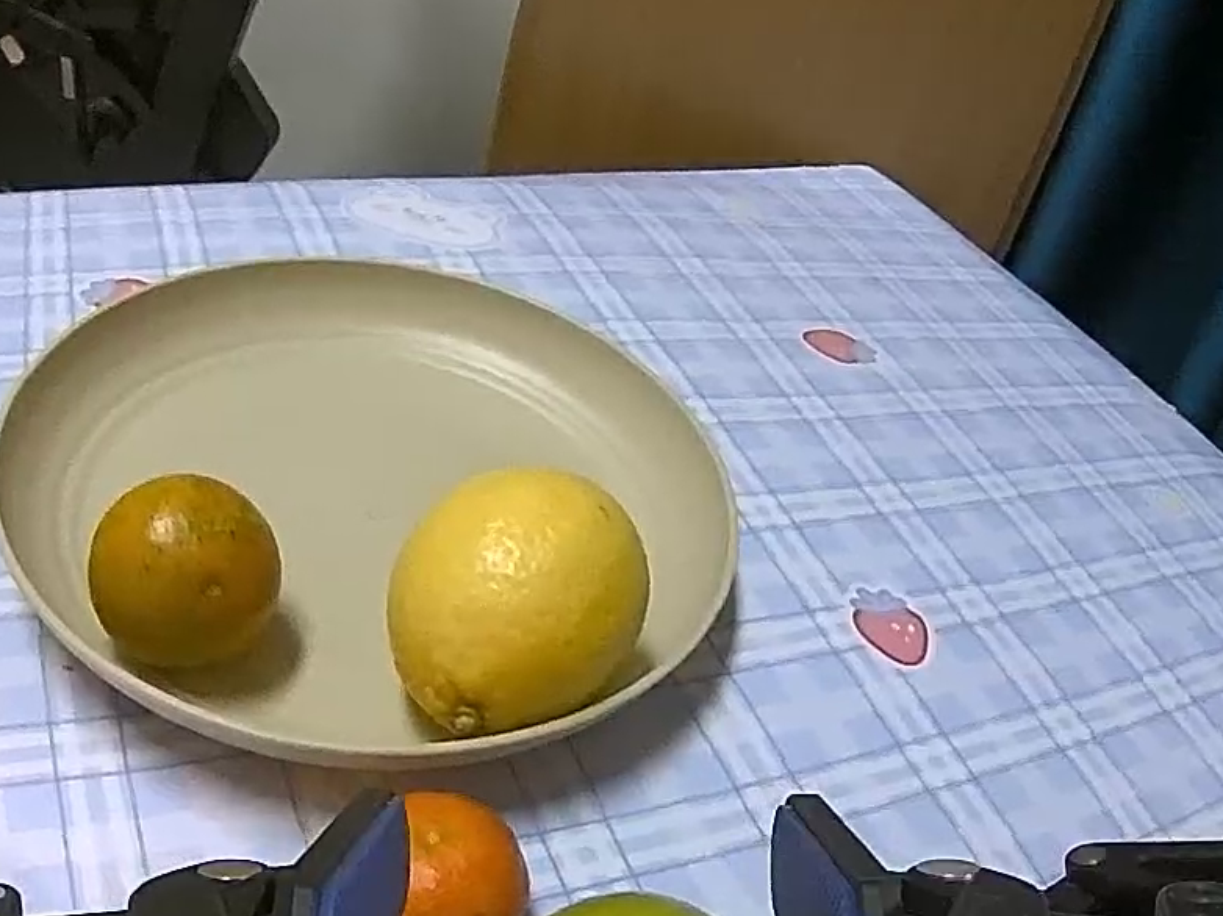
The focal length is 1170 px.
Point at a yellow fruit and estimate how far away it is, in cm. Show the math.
Pixel: (523, 580)
Edges: (389, 630), (646, 562)
Apparent size = sqrt((646 - 389)**2 + (630 - 562)**2) = 266 px
True size ~ 5.7 cm
Distance = focal length * true size / apparent size = 1170 * 5.7 / 266 = 25.1 cm
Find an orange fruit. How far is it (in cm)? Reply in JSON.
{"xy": [462, 913], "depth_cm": 20.9}
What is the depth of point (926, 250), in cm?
55.7
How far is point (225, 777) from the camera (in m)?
0.245
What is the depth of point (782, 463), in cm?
38.2
